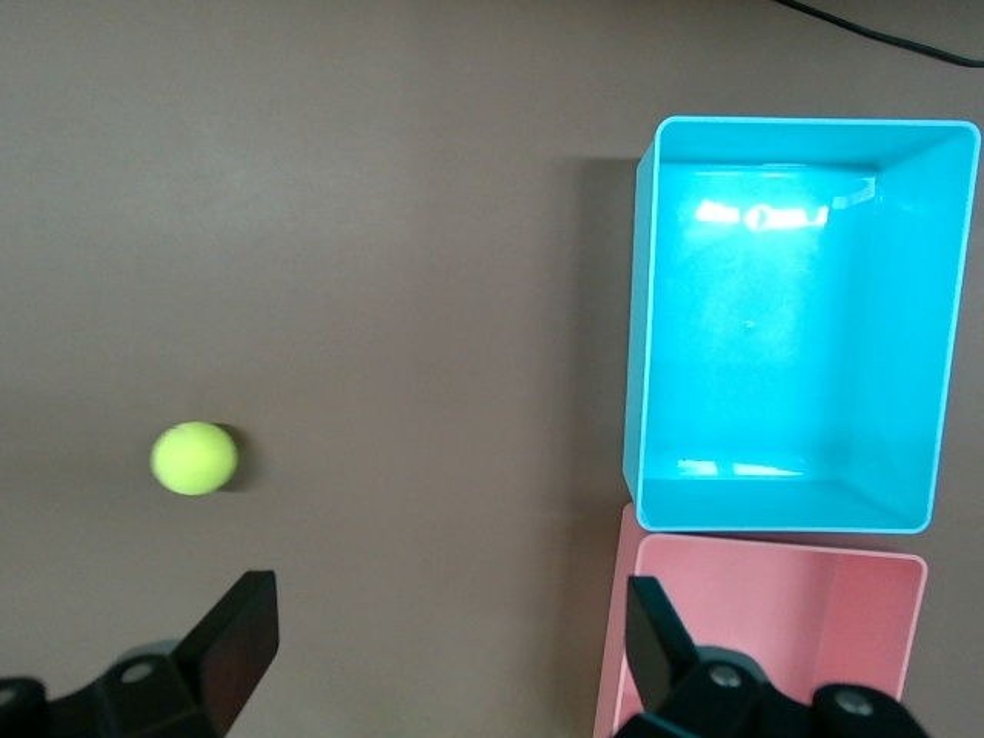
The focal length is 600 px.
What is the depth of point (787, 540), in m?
0.529
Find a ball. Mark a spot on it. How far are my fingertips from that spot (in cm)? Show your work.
Where the fingertips would meet: pixel (456, 588), depth ≈ 16.4 cm
Ball: pixel (196, 455), depth ≈ 47.8 cm
Forward = object depth - fingertip depth = 47.8 - 16.4 = 31.4 cm
Right of the fingertips ≈ -23.2 cm
Down from the fingertips ≈ 0.9 cm
Straight-line distance = √(forward² + right² + down²) = √(31.4² + (-23.2)² + 0.9²) = 39.1 cm
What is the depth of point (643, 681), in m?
0.129
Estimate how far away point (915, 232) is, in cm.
47.3
